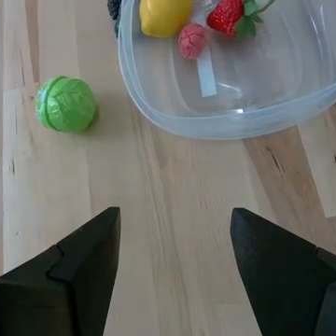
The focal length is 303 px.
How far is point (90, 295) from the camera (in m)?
0.070
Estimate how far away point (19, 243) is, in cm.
26.2
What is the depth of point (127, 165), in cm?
25.7
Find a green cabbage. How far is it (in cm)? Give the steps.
Position in the image: (67, 103)
Endpoints: (36, 104), (96, 104)
Span in pixels = 96 - 36 = 60 px
Real span: about 5.1 cm
Distance = focal length * real span / span in pixels = 303 * 5.1 / 60 = 25.8 cm
